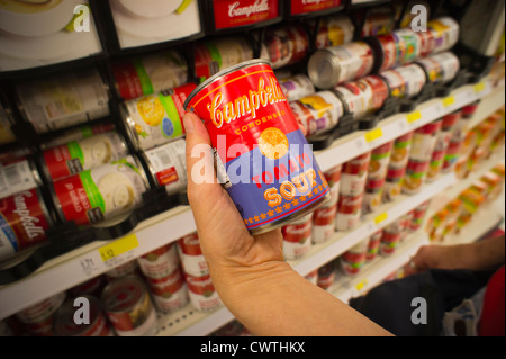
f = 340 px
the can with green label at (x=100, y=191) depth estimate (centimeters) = 29.5
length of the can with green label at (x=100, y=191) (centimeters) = 8.2
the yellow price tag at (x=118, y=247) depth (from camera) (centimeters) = 29.5
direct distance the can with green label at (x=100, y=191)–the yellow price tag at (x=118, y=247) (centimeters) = 5.0
